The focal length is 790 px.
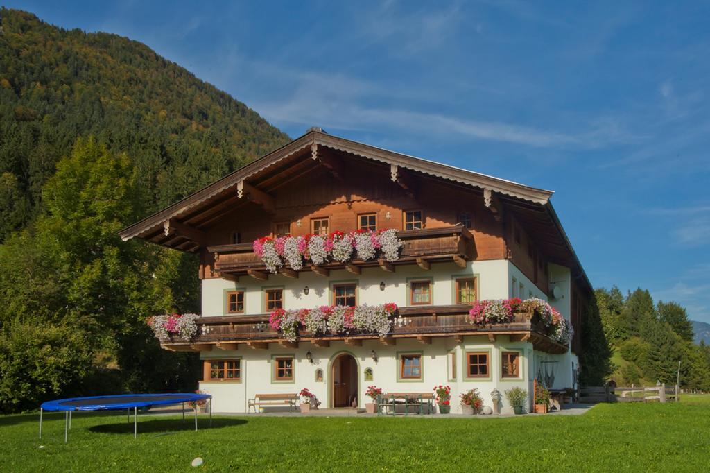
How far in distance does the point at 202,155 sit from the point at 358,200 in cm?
3632

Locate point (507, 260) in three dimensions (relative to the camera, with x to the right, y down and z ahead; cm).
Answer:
(502, 79, 2600)

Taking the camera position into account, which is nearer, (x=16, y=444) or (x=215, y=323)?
(x=16, y=444)

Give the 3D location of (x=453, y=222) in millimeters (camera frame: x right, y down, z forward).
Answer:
(3323, -458, 26797)

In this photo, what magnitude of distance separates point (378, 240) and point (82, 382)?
1413 cm

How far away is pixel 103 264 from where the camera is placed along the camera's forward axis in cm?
3744

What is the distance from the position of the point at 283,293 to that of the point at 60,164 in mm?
15830

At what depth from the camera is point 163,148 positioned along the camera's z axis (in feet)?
229

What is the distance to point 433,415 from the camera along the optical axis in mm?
23625

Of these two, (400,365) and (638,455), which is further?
(400,365)

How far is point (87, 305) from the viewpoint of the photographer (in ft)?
120

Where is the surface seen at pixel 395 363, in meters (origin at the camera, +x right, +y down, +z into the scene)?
(1.38, 4.29, 26.84)

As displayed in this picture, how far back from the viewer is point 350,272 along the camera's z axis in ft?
91.4

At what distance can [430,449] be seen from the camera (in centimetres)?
1480

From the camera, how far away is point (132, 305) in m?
37.1

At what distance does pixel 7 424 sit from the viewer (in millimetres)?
23016

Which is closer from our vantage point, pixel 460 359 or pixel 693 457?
pixel 693 457

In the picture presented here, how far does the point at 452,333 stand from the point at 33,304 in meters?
21.4

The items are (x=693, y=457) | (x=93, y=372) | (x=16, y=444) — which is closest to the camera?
(x=693, y=457)

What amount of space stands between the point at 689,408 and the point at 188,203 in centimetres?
1775

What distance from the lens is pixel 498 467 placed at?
13.1 metres

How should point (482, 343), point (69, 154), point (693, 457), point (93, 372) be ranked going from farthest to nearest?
point (69, 154)
point (93, 372)
point (482, 343)
point (693, 457)

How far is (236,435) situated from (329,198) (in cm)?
1247
